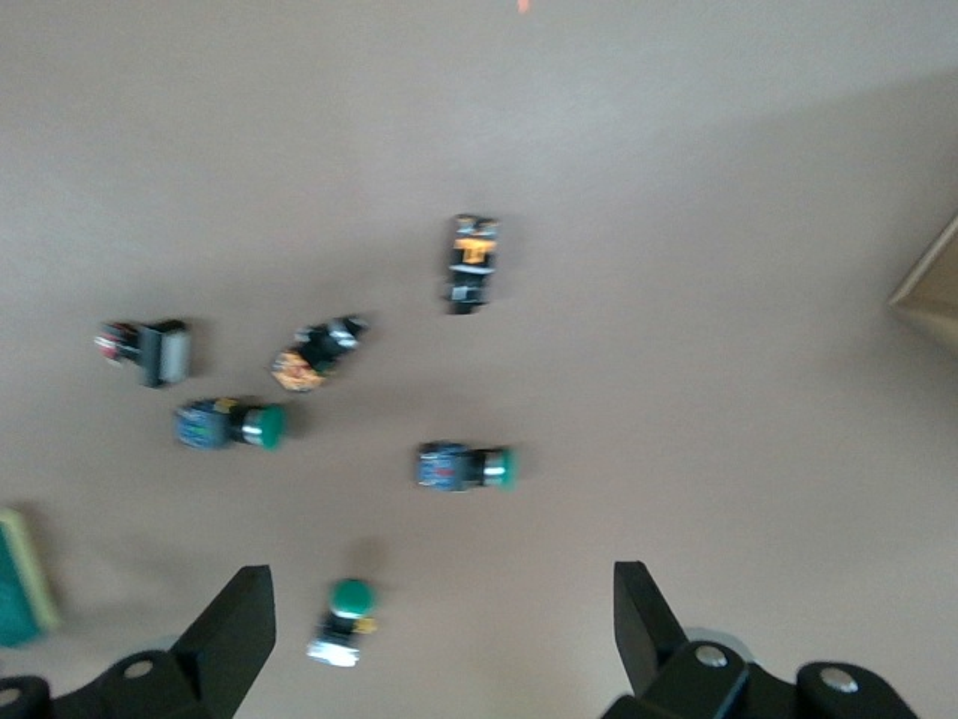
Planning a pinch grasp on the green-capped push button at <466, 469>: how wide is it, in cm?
approx. 4 cm
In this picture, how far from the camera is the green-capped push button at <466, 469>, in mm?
approx. 491 mm
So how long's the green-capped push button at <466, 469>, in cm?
approx. 9 cm
